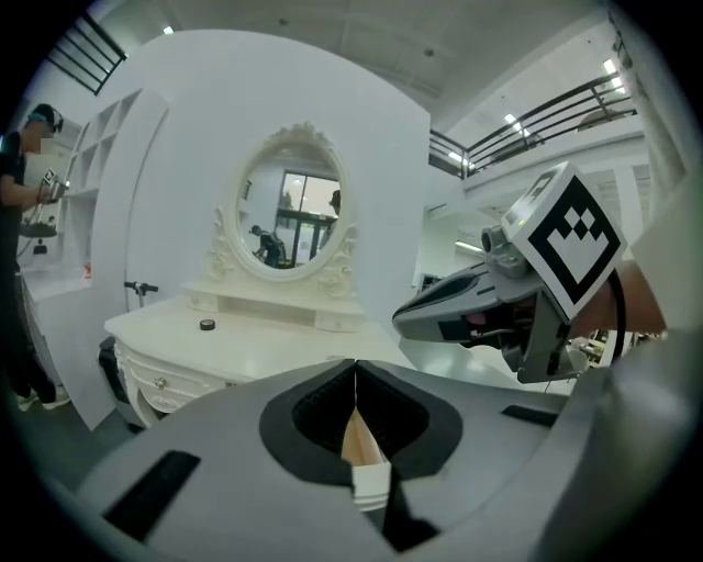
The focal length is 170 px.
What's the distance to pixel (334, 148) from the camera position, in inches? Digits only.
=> 24.3
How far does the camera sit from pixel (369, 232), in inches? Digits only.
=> 29.0
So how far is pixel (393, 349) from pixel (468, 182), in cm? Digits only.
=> 339.0
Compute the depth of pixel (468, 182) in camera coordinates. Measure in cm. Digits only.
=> 243.5
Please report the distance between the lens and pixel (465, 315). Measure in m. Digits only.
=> 0.105
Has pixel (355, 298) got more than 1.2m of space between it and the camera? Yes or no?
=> No
